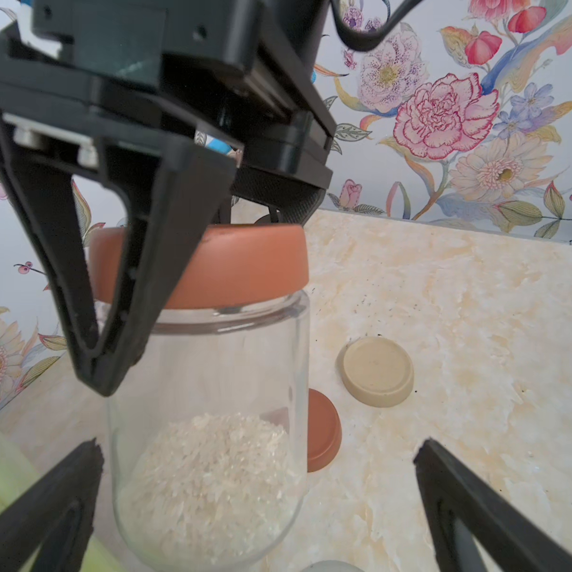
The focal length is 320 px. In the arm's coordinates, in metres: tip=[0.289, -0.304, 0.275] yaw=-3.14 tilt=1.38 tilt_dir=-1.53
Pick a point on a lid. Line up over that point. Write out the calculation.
Lid: at (377, 370)
Where the gripper would land: (291, 533)
Error right in the picture ≈ 0.093 m
Error up in the picture ≈ 0.198 m
Picture right, in the arm's axes = (cos(yaw), sin(yaw)) = (cos(-3.14), sin(-3.14)) = (-1.000, -0.002)
Picture up, in the arm's axes = (-sin(yaw), cos(yaw)) = (0.002, -1.000)
Move = error right × picture right + error up × picture up = 0.093 × (-1.000, -0.002) + 0.198 × (0.002, -1.000) = (-0.093, -0.198) m
Target = tip + move = (0.289, -0.304) + (-0.093, -0.198) = (0.196, -0.502) m
Distance to move = √((-0.093)² + (-0.198)²) = 0.219 m
Lined up to begin with (within 0.02 m)? 0.219 ≥ 0.02, so no
